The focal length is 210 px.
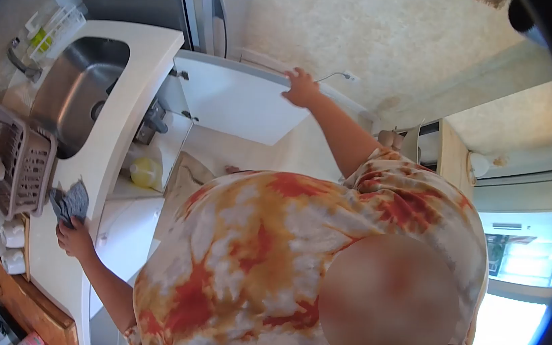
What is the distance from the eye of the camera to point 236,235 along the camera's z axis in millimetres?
175

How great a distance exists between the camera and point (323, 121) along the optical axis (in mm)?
426

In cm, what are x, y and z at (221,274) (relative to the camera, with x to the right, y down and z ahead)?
(-4.7, 9.1, 16.2)

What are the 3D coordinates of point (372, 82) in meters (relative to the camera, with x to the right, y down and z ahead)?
(0.672, -0.619, 1.219)

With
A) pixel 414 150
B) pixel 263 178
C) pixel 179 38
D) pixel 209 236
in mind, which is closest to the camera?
pixel 209 236

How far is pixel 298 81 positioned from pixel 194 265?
1.481 ft

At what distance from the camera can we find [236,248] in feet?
0.55

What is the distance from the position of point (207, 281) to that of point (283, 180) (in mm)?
125

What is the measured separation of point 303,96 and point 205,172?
37.80 inches

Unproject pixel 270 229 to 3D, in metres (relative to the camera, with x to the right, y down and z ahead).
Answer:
(-0.004, 0.046, 0.164)

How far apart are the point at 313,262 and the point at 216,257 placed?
3.54 inches

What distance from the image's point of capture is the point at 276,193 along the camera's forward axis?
0.19 m

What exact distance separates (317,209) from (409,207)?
0.08 m

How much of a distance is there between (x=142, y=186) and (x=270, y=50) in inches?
47.04

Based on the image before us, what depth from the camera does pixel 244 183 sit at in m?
0.22

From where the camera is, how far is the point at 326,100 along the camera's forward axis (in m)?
0.42

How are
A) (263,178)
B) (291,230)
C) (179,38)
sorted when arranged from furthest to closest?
1. (179,38)
2. (263,178)
3. (291,230)

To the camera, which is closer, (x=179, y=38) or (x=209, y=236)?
(x=209, y=236)

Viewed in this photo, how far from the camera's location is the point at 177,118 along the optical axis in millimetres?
1123

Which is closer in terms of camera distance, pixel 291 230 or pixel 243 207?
pixel 291 230

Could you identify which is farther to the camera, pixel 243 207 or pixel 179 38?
pixel 179 38

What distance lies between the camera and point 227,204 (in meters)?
0.20

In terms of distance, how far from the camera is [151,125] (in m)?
0.96
